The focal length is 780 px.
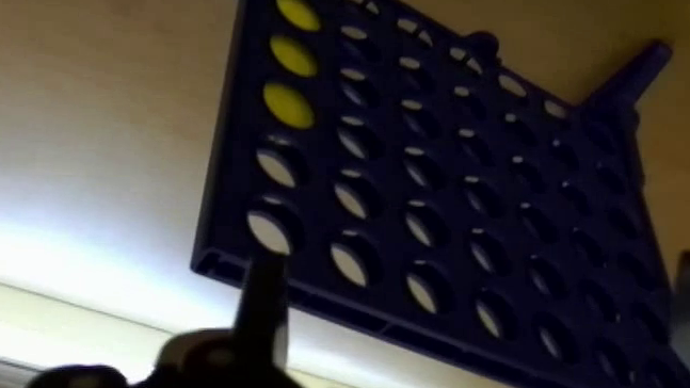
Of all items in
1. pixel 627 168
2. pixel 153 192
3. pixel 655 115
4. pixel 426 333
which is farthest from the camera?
pixel 153 192

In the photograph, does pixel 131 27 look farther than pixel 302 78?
Yes

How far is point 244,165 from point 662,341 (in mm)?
234

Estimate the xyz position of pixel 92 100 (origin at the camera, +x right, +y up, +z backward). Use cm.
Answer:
(-17.4, 6.4, -53.8)

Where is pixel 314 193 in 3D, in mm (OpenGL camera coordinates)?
(-12, 0, -301)

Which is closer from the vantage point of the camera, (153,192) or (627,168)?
(627,168)

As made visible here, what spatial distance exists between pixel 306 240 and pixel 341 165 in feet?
0.15

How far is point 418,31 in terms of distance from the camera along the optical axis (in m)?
0.41

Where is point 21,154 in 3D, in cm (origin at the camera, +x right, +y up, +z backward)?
(-24.1, 3.0, -58.1)

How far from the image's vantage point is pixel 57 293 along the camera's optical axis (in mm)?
756

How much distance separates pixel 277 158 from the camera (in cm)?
31.1

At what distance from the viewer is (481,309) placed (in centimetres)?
32.8

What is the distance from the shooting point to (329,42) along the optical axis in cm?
36.0

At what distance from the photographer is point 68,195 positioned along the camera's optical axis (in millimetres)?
618

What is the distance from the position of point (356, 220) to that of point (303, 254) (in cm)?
3.3

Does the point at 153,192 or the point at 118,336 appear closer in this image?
the point at 153,192

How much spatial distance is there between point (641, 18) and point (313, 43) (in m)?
0.24

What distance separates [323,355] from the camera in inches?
32.03

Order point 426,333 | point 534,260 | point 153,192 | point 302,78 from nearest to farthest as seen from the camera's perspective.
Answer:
point 426,333 < point 302,78 < point 534,260 < point 153,192

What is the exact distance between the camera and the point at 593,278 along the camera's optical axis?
1.242 ft

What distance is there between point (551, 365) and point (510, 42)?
24.3 cm

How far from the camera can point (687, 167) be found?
0.58 meters

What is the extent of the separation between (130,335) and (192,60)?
0.39 meters
